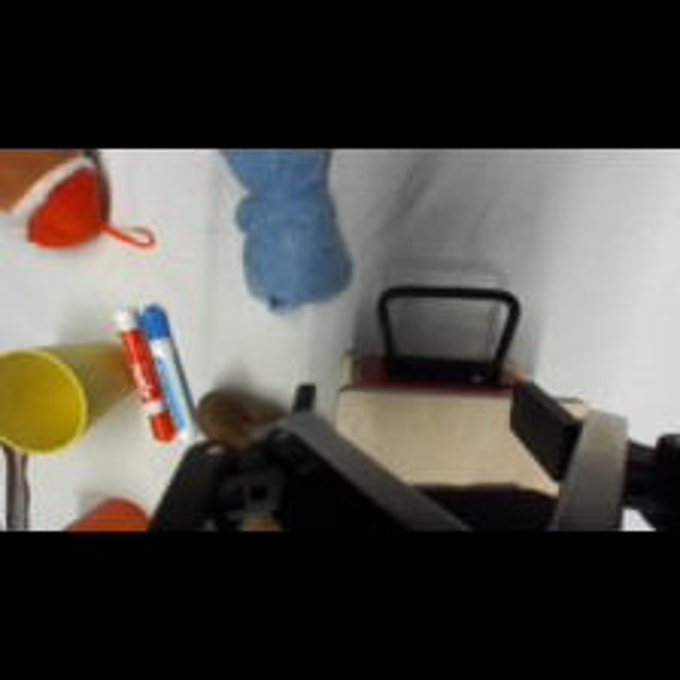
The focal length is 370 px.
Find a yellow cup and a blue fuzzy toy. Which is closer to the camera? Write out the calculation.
Yellow cup: pixel (50, 399), depth: about 30.8 cm
Blue fuzzy toy: pixel (295, 256), depth: about 26.2 cm
Comparison: 26.2 < 30.8
Answer: blue fuzzy toy
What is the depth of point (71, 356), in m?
0.269
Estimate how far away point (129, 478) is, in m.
0.353
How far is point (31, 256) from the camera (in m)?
0.317
